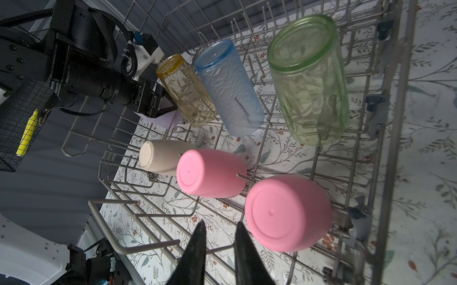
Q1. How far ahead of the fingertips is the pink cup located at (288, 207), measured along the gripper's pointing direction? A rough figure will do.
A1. 4 cm

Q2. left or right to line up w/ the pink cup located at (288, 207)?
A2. right

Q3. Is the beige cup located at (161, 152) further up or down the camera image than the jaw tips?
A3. up

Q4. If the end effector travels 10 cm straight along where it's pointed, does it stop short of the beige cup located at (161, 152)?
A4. yes

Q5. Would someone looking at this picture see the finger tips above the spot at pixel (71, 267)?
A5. yes

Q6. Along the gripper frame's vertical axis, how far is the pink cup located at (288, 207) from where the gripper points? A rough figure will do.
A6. down by 2 cm

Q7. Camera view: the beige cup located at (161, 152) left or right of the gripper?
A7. left

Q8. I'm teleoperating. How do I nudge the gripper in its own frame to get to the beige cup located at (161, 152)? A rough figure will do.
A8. left by 11 cm, down by 6 cm, forward by 19 cm

